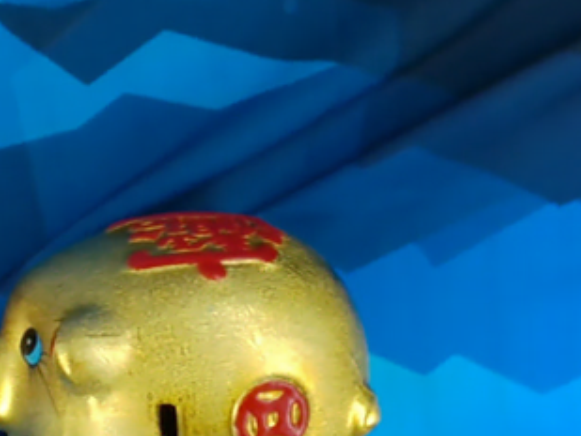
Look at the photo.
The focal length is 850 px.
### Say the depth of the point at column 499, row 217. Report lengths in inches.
17.7 in

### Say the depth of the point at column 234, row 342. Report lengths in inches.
12.0 in

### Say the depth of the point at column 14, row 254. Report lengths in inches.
15.0 in

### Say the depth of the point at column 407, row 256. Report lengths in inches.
17.4 in

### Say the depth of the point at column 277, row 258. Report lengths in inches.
13.0 in

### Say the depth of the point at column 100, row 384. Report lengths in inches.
11.5 in

